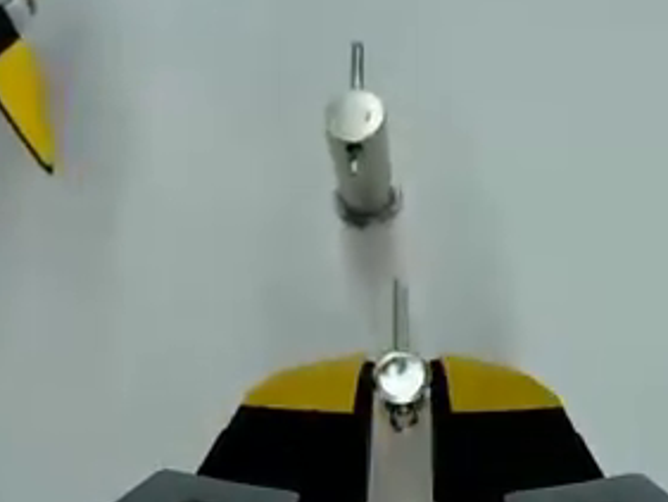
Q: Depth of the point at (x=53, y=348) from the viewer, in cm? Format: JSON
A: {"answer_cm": 19.9}
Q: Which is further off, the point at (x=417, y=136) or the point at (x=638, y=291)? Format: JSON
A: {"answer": "point at (x=417, y=136)"}
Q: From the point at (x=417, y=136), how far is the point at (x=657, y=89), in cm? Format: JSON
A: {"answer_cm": 12.7}
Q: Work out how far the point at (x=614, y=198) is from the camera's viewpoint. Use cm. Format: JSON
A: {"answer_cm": 19.1}
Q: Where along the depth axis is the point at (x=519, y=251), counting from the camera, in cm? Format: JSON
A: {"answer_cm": 19.0}
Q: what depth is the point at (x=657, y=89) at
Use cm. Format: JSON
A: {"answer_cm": 20.4}
